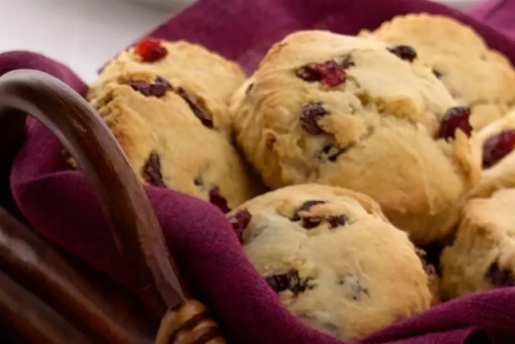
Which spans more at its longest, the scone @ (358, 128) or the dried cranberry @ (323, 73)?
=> scone
